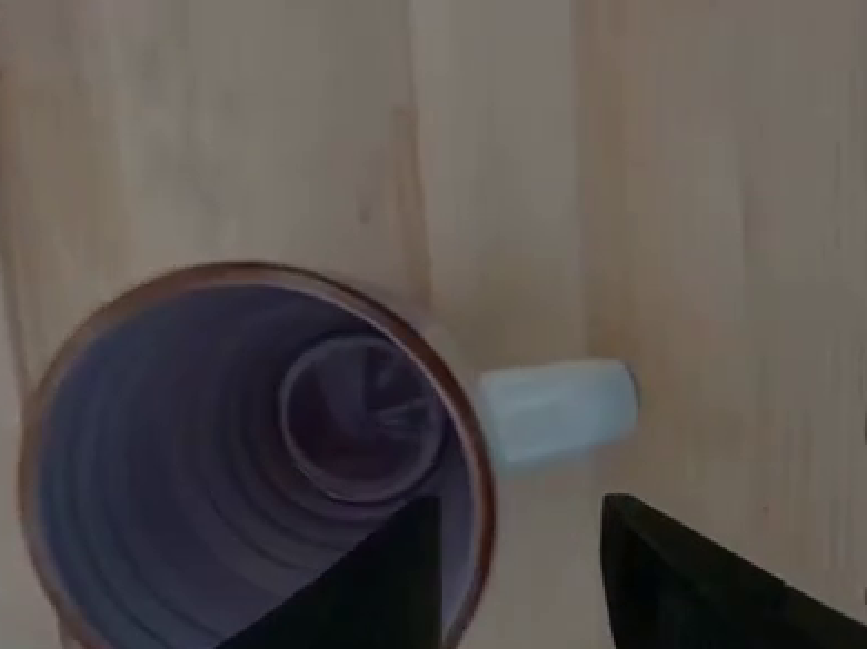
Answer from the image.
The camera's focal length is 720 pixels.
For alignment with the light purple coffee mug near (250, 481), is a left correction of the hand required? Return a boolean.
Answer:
true
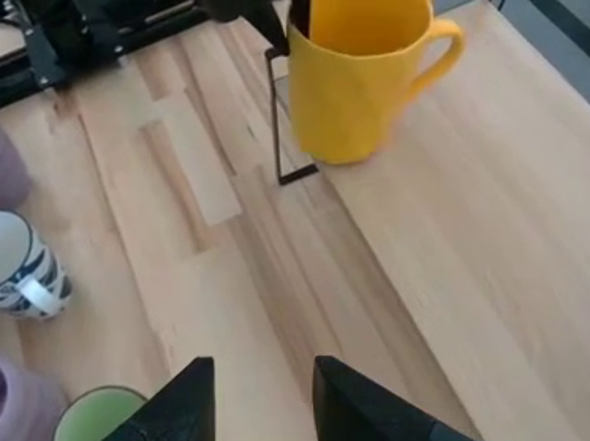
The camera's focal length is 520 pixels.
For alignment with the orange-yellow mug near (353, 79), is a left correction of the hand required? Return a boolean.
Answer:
false
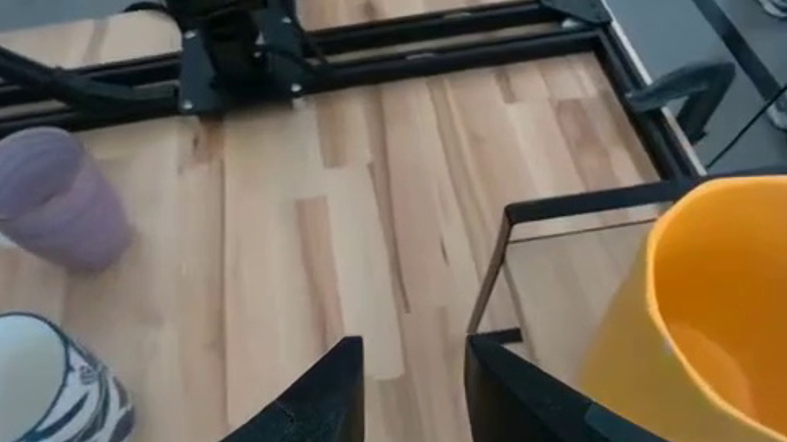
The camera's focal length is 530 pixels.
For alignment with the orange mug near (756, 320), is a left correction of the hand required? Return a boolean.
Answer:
false
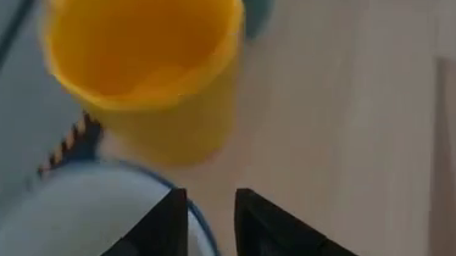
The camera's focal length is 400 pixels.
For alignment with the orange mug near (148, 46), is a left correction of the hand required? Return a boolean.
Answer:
true
